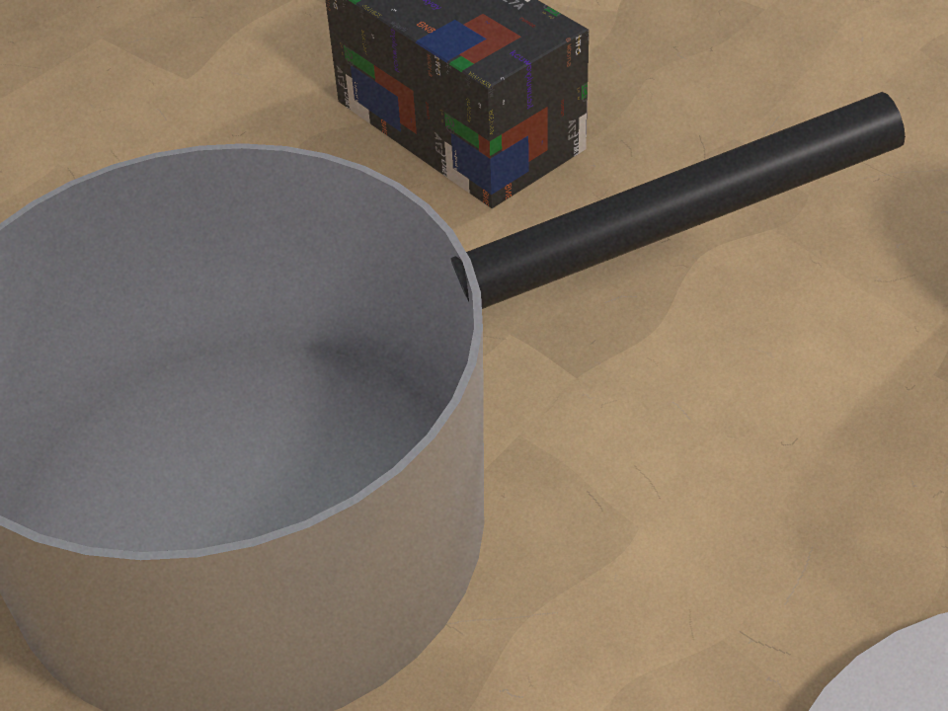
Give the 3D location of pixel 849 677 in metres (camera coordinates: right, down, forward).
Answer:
(0.133, 0.114, 0.520)

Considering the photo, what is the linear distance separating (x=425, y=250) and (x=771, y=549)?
18.1 centimetres

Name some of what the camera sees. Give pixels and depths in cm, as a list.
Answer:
- box [467, 85]: 68.0 cm

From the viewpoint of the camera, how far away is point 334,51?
0.760 metres

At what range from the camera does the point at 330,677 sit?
0.521 meters

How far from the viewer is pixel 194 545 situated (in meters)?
0.586

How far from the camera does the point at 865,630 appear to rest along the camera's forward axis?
55.3cm

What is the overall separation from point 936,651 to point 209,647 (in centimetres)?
25.8

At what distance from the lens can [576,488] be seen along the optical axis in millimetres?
604

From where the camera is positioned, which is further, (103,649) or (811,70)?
(811,70)

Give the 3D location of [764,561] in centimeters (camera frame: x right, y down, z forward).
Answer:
(11.4, 8.1, 57.6)

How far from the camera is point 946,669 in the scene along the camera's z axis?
526mm

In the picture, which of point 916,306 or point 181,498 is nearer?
point 181,498

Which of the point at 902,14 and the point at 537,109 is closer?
the point at 537,109

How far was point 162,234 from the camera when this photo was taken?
0.605 meters

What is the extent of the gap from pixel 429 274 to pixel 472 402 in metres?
0.086

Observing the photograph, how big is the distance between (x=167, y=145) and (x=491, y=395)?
0.806ft

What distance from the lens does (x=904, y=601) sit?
561mm
